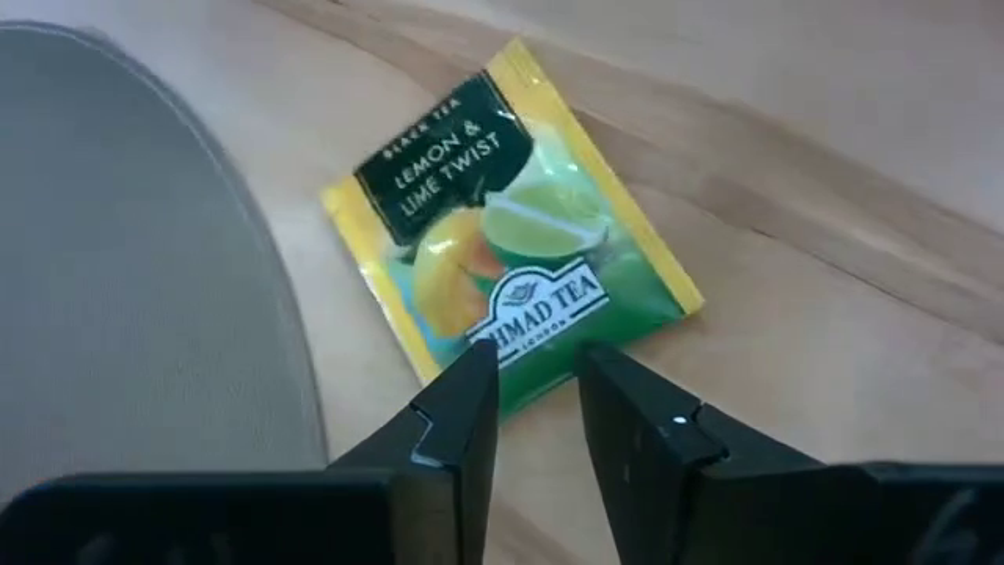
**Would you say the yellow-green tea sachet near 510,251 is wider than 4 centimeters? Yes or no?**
yes

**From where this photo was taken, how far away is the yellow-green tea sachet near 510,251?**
5 inches, roughly.

